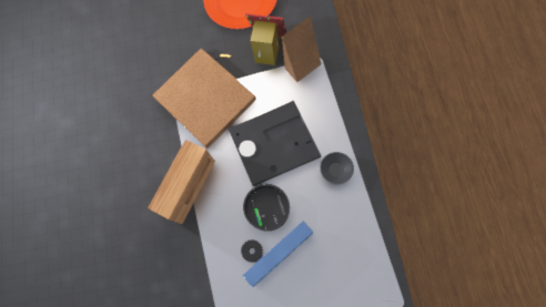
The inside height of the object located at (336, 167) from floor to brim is 2.2 cm.
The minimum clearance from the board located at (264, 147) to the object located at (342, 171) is 1.1 cm.
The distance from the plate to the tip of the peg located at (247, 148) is 0.9 cm.
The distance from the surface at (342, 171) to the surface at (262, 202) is 20.9 cm.
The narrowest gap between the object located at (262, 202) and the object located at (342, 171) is 9.8 cm.
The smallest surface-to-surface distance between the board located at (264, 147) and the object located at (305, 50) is 5.6 cm.
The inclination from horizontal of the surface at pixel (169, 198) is 0 deg.
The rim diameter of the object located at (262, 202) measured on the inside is 10.3 cm.
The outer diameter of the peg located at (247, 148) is 4.1 cm.
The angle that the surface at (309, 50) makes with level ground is 74 deg.
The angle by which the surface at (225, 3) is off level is 2 deg.
